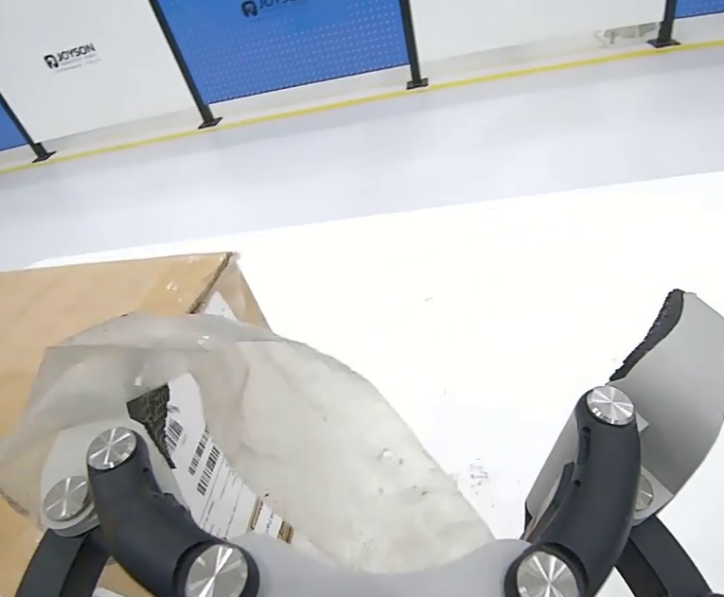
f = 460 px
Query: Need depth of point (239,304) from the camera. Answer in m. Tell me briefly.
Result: Estimated at 0.25 m.
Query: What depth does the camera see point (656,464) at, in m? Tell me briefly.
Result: Depth: 0.08 m.
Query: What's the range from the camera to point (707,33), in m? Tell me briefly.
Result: Around 2.32 m.
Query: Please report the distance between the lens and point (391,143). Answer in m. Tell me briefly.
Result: Around 2.25 m.
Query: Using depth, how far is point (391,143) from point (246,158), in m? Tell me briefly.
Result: Best guess: 0.81 m.
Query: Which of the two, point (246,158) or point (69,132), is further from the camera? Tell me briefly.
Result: Farther: point (69,132)
